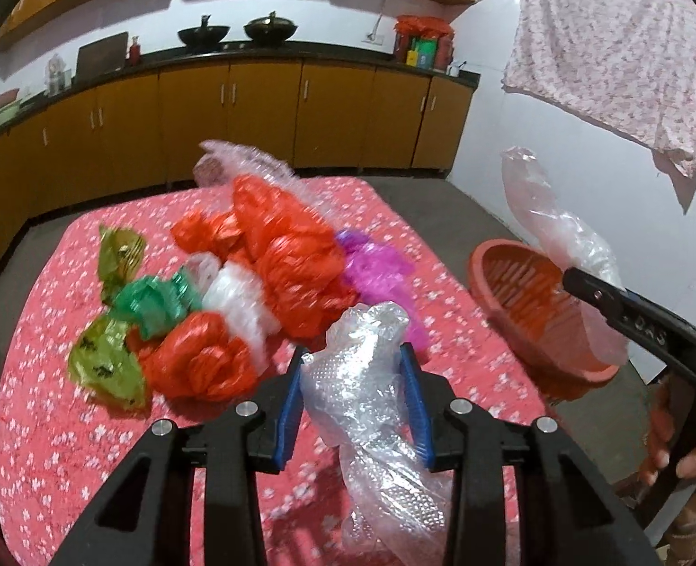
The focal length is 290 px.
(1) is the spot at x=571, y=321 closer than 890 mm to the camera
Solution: yes
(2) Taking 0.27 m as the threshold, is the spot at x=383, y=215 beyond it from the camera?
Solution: yes
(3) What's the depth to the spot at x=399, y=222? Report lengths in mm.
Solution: 404 mm
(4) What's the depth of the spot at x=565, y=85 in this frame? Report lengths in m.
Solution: 0.909 m
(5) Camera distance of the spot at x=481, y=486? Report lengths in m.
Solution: 0.046 m
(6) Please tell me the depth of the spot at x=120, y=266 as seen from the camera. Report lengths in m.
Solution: 0.206 m
